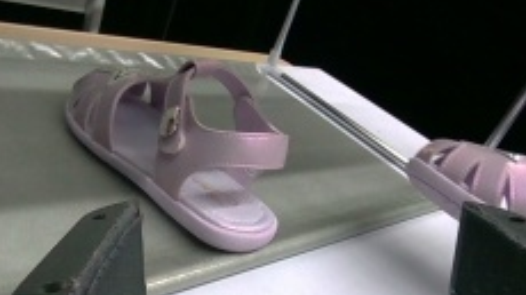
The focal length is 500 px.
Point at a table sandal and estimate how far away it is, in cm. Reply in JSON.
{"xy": [193, 163], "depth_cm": 24.4}
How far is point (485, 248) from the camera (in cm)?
9.3
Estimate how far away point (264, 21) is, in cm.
169.3
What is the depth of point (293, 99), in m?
0.516
